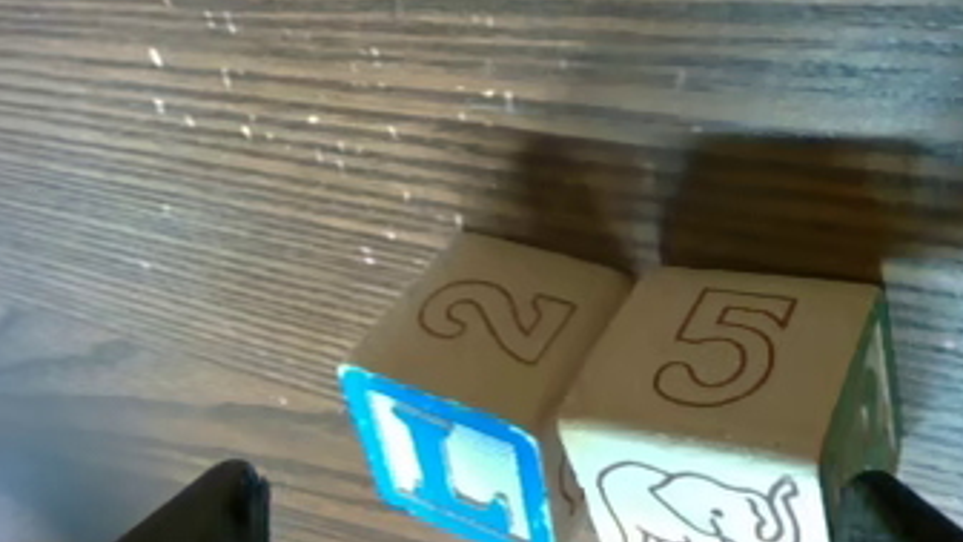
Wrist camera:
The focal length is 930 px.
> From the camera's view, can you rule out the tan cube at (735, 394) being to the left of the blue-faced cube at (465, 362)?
yes
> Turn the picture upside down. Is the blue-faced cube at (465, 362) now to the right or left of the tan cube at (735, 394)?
right
